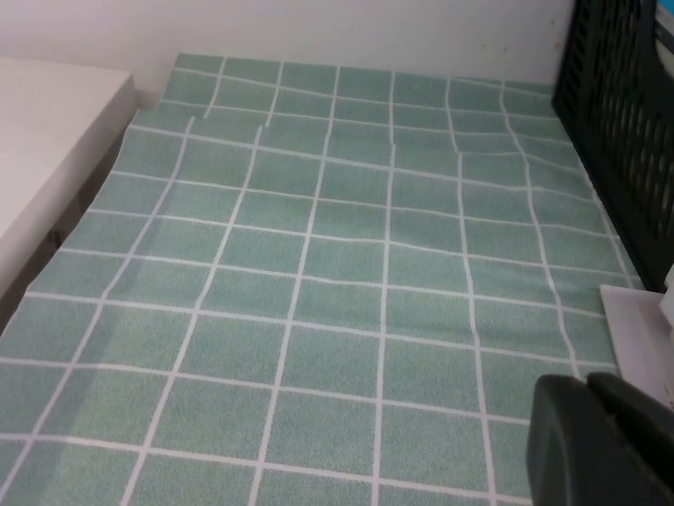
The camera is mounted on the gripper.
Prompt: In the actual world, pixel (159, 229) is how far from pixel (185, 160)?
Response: About 3.1 in.

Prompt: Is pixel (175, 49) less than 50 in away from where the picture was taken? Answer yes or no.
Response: Yes.

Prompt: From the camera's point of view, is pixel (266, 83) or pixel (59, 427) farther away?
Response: Pixel (266, 83).

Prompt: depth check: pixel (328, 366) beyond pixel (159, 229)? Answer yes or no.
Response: No.

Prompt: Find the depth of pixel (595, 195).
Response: About 18.8 in.

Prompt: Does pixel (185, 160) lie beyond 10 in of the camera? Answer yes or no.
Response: Yes.

